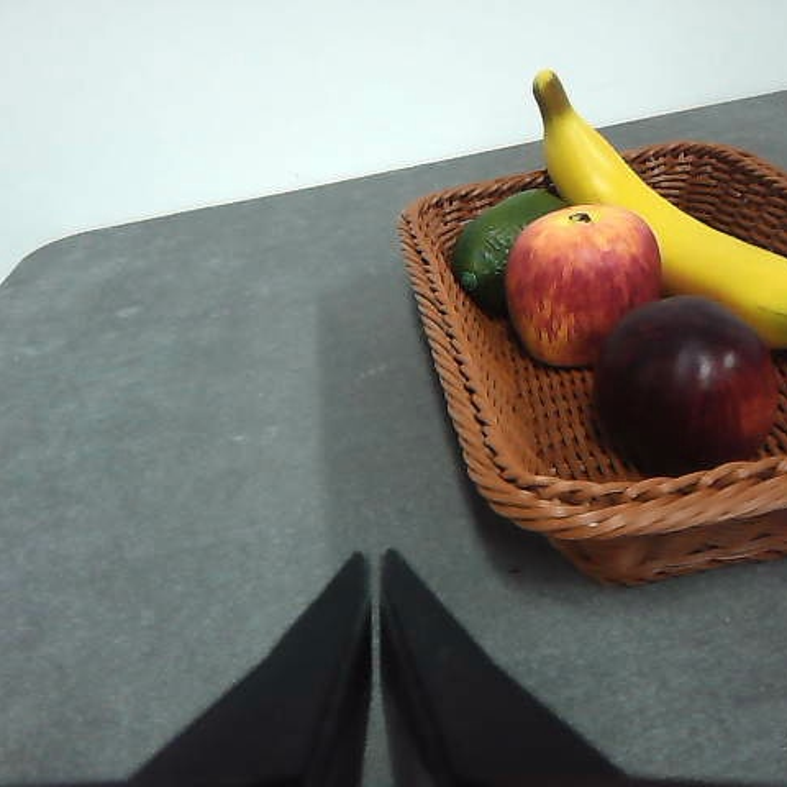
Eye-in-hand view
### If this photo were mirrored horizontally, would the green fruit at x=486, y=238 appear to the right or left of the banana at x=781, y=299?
right

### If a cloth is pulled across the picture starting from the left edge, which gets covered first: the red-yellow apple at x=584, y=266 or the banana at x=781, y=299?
the red-yellow apple

